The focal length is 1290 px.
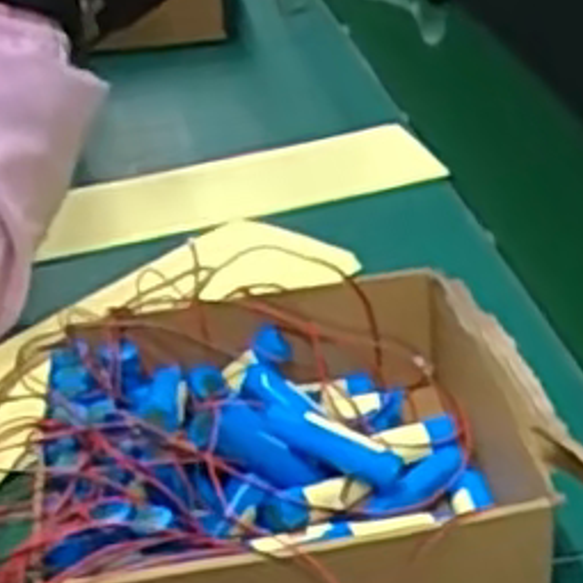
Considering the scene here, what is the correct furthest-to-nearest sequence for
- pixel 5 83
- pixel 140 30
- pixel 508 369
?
pixel 140 30 → pixel 5 83 → pixel 508 369

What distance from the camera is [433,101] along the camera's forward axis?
149.1 centimetres

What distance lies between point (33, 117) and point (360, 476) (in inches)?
10.92

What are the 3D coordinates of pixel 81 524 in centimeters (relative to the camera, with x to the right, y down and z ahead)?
(-8.3, 9.2, 51.1)

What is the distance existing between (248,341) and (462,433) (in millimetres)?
118

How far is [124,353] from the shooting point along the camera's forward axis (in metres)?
0.635

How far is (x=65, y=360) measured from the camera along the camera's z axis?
0.630 meters

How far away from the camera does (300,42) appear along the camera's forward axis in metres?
1.312

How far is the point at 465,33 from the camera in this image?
1417 millimetres

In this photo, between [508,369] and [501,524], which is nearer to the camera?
[501,524]

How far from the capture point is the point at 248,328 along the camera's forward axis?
0.659 meters

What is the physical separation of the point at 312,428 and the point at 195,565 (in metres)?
0.126

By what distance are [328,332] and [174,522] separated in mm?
175

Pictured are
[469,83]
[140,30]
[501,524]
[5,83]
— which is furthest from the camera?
[469,83]

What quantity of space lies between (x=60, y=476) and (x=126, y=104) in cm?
61.0

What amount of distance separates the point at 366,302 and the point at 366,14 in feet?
2.965

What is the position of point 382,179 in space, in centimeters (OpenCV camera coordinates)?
(6.8, -8.4, 95.7)

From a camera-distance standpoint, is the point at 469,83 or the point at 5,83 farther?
the point at 469,83

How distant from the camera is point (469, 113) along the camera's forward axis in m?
1.486

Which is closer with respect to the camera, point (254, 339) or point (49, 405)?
point (49, 405)

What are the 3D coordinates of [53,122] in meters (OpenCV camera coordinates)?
(-0.133, -0.095, 0.727)

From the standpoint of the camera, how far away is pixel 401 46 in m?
1.449

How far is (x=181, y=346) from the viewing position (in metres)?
0.635
